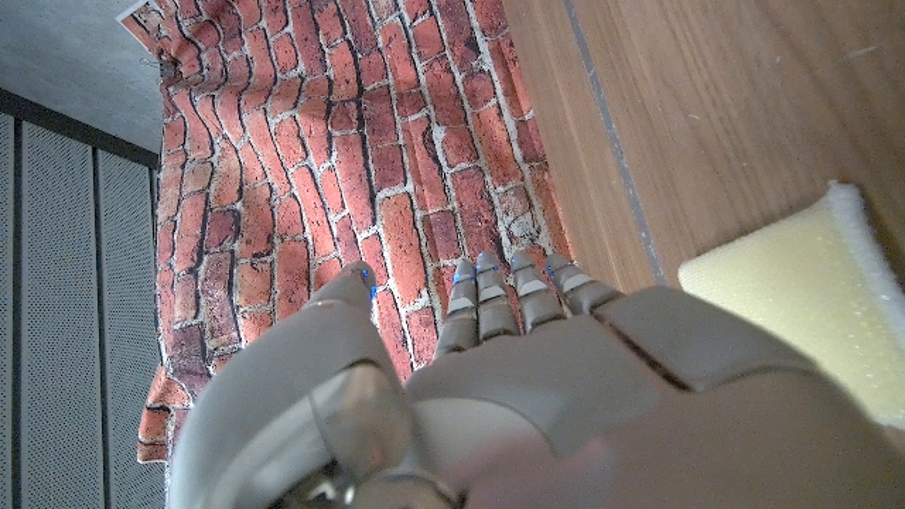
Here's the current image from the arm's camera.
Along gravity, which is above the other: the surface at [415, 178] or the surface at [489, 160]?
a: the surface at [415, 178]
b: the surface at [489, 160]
a

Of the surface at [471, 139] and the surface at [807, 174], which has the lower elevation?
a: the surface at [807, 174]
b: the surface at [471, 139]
a

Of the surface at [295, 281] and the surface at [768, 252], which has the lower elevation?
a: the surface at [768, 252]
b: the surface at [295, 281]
a

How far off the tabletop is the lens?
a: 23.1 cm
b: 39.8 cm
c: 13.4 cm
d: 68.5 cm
c

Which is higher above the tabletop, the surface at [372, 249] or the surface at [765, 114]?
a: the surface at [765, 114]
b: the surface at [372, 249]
b

